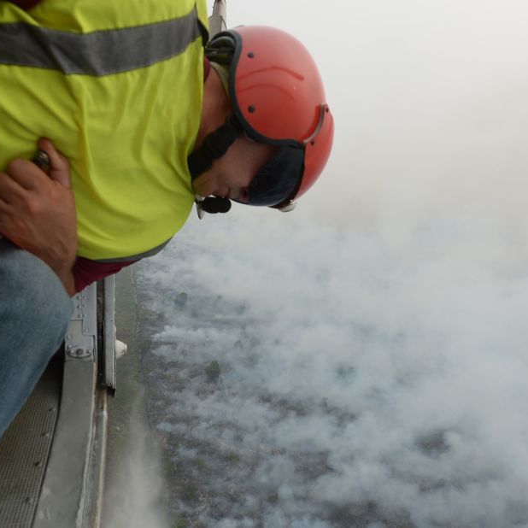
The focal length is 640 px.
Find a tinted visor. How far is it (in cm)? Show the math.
Location: (278, 178)
Edges: (254, 204), (301, 148)
Size in pixels = sqrt((301 - 254)^2 + (204 - 148)^2) = 73 px
Actual size: about 11.2 cm
Distance from the camera = focal length * actual size / size in pixels = 640 * 11.2 / 73 = 98.2 cm
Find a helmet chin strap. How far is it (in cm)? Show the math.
Location: (208, 161)
Edges: (201, 218), (231, 115)
Size in pixels = sqrt((231 - 201)^2 + (218 - 115)^2) = 107 px
Actual size: about 15.0 cm
Distance from the camera = focal length * actual size / size in pixels = 640 * 15.0 / 107 = 89.7 cm
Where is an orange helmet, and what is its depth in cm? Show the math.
Location: (275, 108)
Edges: (251, 26), (302, 194)
Size in pixels = sqrt((302 - 251)^2 + (194 - 26)^2) = 176 px
Actual size: about 25.8 cm
Distance from the camera = focal length * actual size / size in pixels = 640 * 25.8 / 176 = 93.8 cm
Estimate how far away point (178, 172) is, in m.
0.900
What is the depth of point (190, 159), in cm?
90.6
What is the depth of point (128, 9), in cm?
71.7
